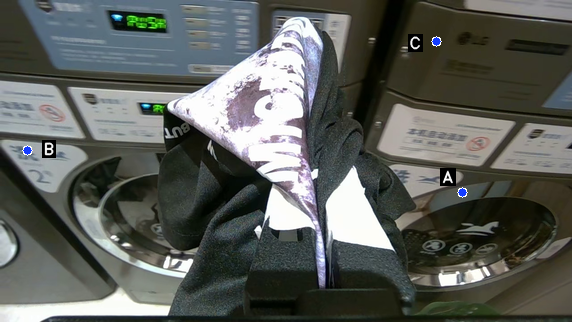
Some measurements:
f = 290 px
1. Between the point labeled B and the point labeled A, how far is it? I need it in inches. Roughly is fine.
Somewhere around 33 inches.
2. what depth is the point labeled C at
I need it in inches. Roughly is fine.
Around 15 inches.
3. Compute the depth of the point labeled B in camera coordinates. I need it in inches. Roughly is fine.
Estimated at 21 inches.
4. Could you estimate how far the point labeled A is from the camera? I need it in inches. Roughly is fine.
Estimated at 24 inches.
